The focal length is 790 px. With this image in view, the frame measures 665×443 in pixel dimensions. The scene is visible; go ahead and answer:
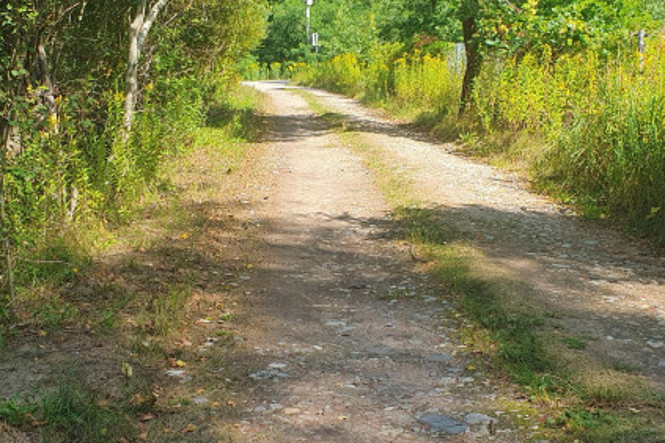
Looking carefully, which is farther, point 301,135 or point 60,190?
point 301,135

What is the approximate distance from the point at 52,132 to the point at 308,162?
6.43 metres

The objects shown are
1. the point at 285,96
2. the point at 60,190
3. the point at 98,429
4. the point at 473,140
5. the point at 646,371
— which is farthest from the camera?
the point at 285,96

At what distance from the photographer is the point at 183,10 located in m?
10.9

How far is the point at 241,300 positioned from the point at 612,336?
2.74 metres

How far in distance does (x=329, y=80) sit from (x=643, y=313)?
2905cm

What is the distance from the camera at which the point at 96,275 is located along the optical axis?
6400 mm

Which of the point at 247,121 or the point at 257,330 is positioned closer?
the point at 257,330

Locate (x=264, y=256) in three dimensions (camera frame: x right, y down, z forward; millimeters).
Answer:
(-641, 336, 7502)

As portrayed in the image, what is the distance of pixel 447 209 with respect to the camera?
915cm

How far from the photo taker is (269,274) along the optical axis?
22.8ft

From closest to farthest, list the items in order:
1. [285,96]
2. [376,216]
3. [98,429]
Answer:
[98,429] < [376,216] < [285,96]

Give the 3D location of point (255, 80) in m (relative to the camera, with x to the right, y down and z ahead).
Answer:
(-4.27, -7.79, 44.24)

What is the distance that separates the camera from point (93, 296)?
5.96 meters

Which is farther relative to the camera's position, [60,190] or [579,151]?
[579,151]

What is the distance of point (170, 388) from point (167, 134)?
21.1 ft

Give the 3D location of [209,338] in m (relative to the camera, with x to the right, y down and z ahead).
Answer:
(-0.84, 0.80, 5.41)

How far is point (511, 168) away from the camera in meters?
12.0

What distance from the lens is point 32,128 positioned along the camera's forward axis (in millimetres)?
6564

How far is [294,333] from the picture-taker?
18.0ft

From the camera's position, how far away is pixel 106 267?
6.64 meters

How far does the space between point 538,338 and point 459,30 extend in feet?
59.5

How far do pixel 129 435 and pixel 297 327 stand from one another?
1.85 m
